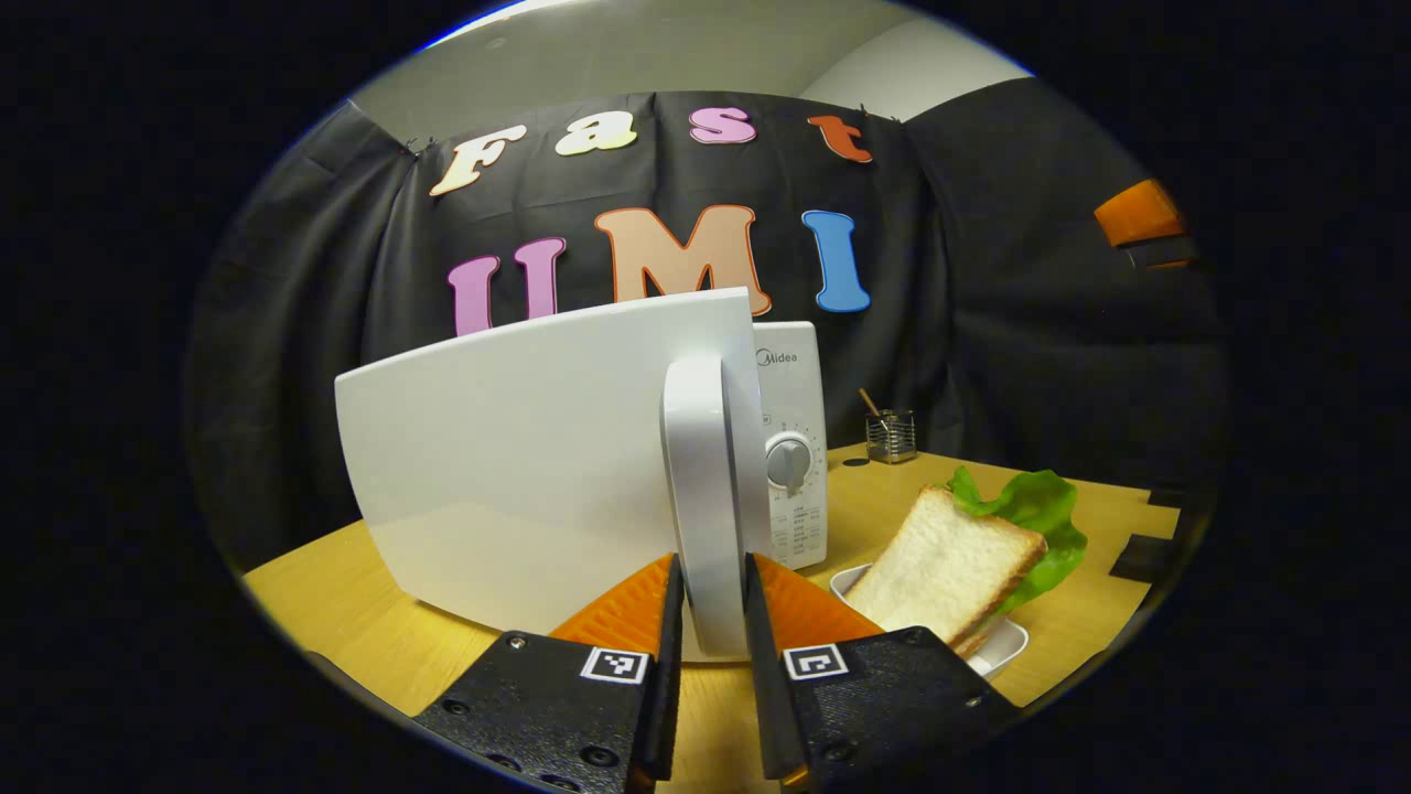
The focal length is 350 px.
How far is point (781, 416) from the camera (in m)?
0.249
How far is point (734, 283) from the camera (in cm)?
69.0
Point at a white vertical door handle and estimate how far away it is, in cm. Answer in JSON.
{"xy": [701, 485], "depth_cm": 10.3}
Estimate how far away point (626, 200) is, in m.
0.650
